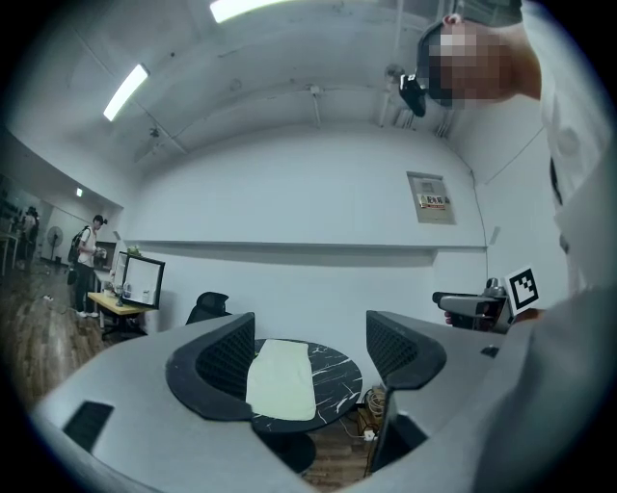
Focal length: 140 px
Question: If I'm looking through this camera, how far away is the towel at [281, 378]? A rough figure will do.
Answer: Roughly 50cm

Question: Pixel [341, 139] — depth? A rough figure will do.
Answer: Roughly 139cm

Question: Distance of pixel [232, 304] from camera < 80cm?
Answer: No

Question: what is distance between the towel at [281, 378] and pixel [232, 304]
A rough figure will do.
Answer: Roughly 97cm

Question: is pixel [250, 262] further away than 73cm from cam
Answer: Yes

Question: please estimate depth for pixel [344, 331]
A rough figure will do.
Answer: Roughly 105cm

